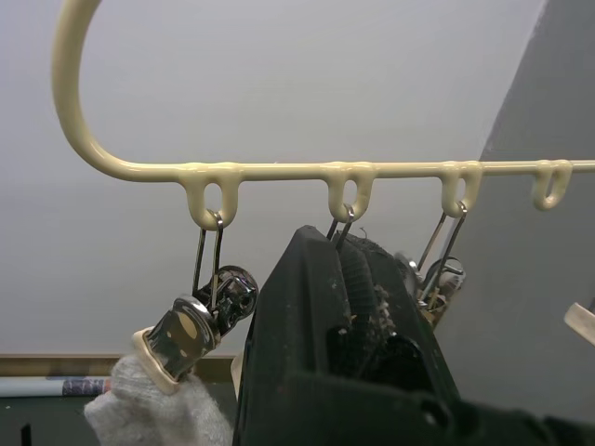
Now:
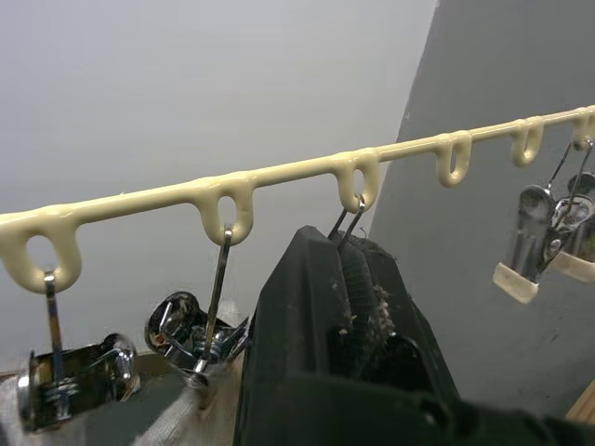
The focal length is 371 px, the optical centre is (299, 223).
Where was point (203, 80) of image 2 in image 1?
[299, 77]
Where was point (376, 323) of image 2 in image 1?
on the gripper
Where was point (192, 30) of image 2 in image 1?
[295, 29]
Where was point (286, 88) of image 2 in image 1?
[379, 88]
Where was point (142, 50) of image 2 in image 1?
[248, 48]
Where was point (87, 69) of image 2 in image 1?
[199, 64]
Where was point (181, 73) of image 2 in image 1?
[280, 70]
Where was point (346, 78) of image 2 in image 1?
[440, 79]
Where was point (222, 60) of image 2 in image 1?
[320, 59]
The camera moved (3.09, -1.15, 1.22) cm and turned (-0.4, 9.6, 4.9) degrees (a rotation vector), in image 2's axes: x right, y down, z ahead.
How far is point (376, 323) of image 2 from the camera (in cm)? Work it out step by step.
In image 1: it moves with the camera, so can't triangulate
Depth ≈ 6.5 cm
